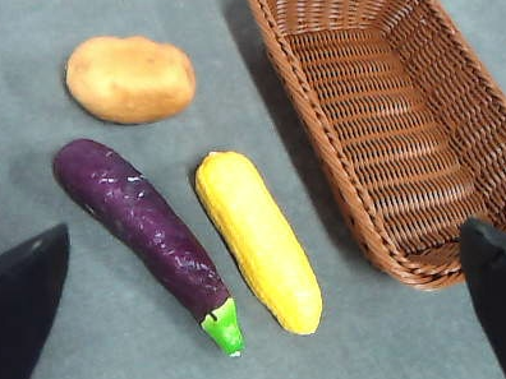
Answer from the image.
Operator: Of the basket at <423, 144> and the yellow bumpy vegetable, which is farther away from the fingertips on the gripper?
Robot: basket
Operator: With the potato as reference, answer right or left: where is the basket at <423, 144> in the image?
Robot: right
Operator: Which way does the potato have to go in the picture to reach the basket at <423, 144>? Up or down?
Robot: down
